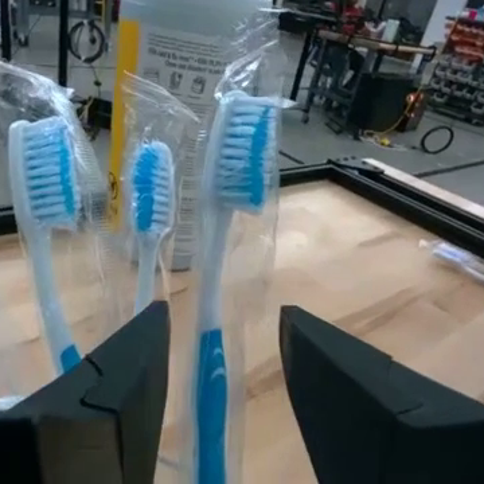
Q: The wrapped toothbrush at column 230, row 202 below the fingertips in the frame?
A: No.
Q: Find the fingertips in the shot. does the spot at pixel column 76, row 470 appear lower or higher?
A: The spot at pixel column 76, row 470 is lower in the shot.
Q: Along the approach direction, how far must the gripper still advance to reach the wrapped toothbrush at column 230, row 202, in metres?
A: 0.010 m ahead.
